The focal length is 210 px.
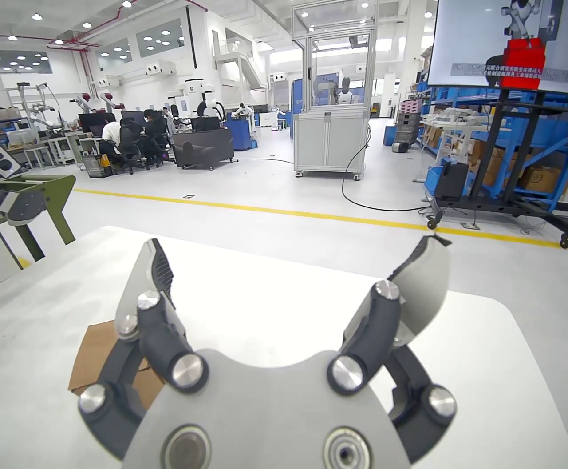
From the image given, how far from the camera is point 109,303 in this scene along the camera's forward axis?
1.280 ft

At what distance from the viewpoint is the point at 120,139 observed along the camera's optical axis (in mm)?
3873

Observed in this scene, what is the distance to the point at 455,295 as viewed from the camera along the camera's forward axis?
353 mm

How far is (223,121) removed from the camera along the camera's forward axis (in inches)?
161.55

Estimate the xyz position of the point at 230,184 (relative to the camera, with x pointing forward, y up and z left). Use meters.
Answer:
(3.020, 0.625, 0.605)

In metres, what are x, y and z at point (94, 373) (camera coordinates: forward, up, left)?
(0.204, -0.145, 0.178)

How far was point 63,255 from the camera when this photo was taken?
0.535 metres

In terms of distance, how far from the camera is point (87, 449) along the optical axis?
20.8 cm

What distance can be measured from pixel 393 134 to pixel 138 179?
5424mm

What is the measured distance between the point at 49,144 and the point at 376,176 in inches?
261.56

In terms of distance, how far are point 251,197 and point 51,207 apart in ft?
6.675

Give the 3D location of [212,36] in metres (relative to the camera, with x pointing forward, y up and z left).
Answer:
(5.605, 5.322, 1.633)

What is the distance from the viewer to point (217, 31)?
5677 mm

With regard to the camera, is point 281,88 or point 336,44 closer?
point 336,44

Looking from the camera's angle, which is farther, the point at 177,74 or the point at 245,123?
the point at 177,74

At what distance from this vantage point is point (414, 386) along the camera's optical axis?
6.4 centimetres

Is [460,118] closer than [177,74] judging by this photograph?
Yes

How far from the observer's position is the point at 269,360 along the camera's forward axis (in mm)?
289

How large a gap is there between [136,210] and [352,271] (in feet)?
7.884

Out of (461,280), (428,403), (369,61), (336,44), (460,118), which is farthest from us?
(336,44)

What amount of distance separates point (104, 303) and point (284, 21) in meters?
8.408

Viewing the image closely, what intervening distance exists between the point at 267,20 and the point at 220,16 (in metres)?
1.325

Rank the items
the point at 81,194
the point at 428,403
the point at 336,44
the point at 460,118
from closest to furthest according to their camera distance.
1. the point at 428,403
2. the point at 460,118
3. the point at 336,44
4. the point at 81,194
